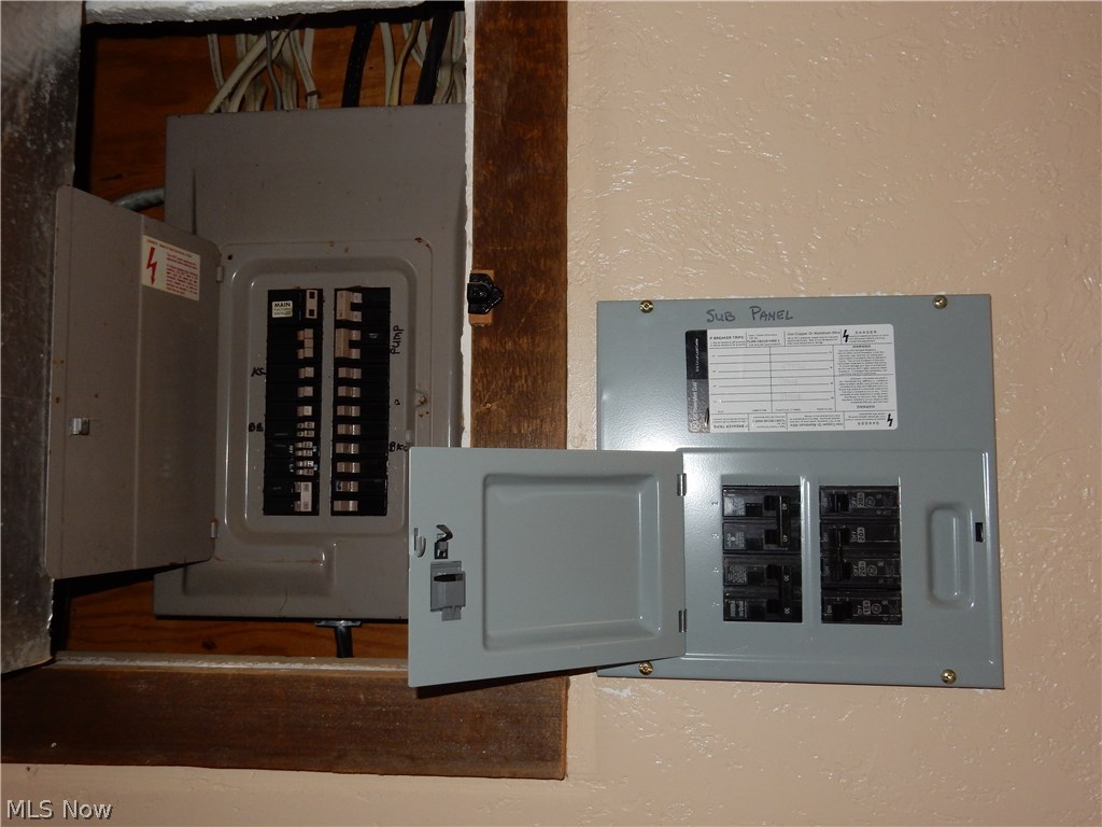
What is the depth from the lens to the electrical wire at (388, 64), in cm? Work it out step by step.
Edges: (385, 24), (390, 103)
Actual span across the view ~ 8.8 cm
Span in pixels = sqrt((390 - 385)**2 + (103 - 24)**2) = 79 px
Focal length ~ 950 px
Depth = focal length * actual span / span in pixels = 950 * 8.8 / 79 = 105.8 cm
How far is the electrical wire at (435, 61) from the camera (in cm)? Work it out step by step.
Edges: (444, 7), (423, 104)
Actual span across the view ~ 10.8 cm
Span in pixels = sqrt((444 - 423)**2 + (104 - 7)**2) = 99 px
Depth = focal length * actual span / span in pixels = 950 * 10.8 / 99 = 103.6 cm
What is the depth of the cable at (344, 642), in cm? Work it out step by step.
Edges: (343, 621), (344, 658)
Actual span across the view ~ 3.9 cm
Span in pixels = sqrt((344 - 343)**2 + (658 - 621)**2) = 37 px
Depth = focal length * actual span / span in pixels = 950 * 3.9 / 37 = 100.1 cm
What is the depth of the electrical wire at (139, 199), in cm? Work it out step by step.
Edges: (114, 204), (164, 190)
Actual span across the view ~ 5.8 cm
Span in pixels = sqrt((164 - 114)**2 + (204 - 190)**2) = 52 px
Depth = focal length * actual span / span in pixels = 950 * 5.8 / 52 = 106.0 cm
